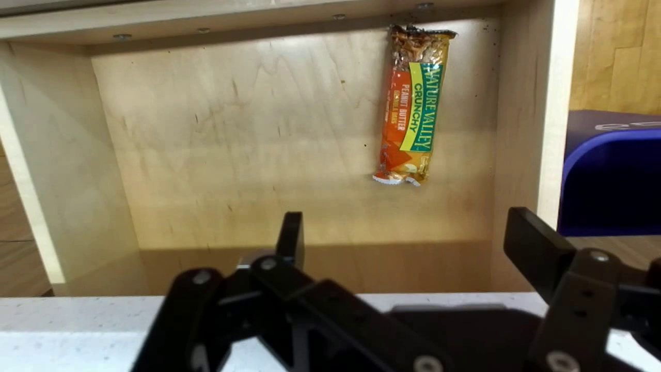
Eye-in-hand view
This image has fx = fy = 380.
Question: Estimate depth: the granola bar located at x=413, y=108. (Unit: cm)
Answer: approx. 28.4cm

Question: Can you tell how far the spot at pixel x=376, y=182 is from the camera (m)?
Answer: approx. 0.333m

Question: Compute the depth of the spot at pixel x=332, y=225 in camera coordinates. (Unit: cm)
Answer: approx. 35.0cm

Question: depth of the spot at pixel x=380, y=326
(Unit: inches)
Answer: approx. 3.1in

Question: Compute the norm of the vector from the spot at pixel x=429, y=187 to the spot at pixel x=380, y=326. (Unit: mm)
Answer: approx. 261mm

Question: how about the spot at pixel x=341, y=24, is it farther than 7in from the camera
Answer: yes

